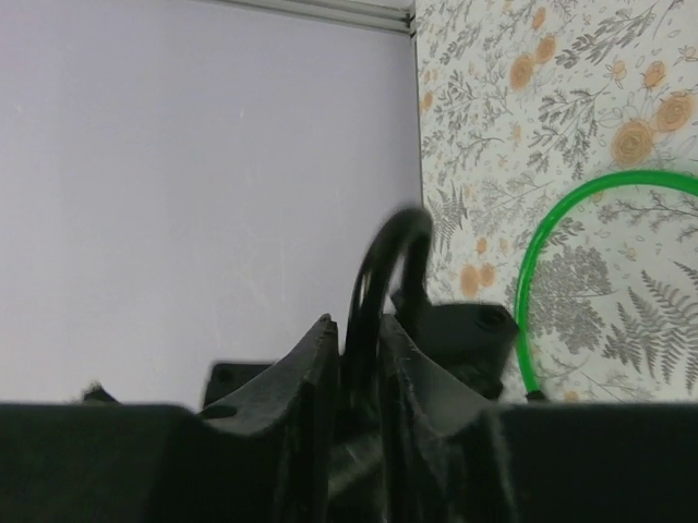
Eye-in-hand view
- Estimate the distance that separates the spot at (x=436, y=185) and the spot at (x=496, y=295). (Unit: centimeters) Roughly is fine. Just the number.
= 21
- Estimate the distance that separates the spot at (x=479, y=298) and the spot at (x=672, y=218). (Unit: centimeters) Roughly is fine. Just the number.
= 27
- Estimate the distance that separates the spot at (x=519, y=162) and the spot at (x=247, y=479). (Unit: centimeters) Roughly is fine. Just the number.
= 54
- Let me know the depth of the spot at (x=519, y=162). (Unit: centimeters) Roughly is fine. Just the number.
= 54
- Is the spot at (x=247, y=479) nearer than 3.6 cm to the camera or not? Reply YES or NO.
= NO
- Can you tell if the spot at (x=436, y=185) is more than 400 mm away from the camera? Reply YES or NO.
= YES
